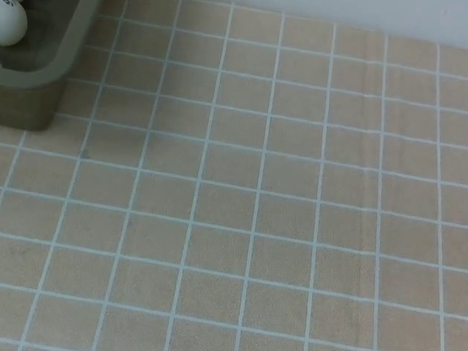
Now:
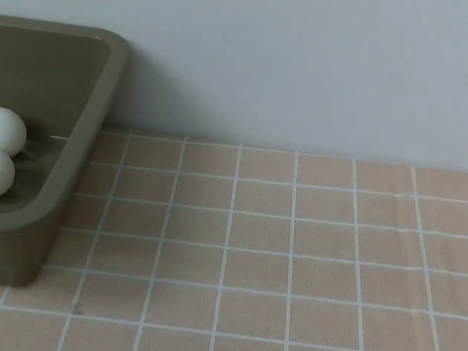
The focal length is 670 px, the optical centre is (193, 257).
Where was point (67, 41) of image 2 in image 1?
out of view
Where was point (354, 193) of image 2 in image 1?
[331, 58]
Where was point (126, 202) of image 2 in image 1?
[127, 56]
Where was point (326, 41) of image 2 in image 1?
out of view
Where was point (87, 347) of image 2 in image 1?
[94, 186]
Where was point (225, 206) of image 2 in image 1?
[215, 65]
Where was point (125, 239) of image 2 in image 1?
[126, 92]
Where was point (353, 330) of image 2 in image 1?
[314, 183]
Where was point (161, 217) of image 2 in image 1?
[158, 72]
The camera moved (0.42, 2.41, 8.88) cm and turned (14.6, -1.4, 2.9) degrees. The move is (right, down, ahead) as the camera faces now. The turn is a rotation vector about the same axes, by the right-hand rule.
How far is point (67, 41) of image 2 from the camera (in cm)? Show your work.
Match in image 1: out of view, so can't triangulate
Depth by eye ≈ 52.0 cm
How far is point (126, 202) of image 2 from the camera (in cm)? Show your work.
Match in image 1: (127, 56)
Lens distortion: small
With the camera's turn undone = (127, 56) rotated by (-14.6, 1.4, -2.9) degrees = (141, 236)
Shift in y = 236 − 202 = 34 px
Pixels from centre = 236 − 257 = -21 px
Depth = (focal length × move down − pixels from centre × move ahead) / shift = (670 × 2.41 − (-21) × 8.88) / 34 = (1614.7 − (-186.48)) / 34 = 1801.18 / 34 = 53.0 cm
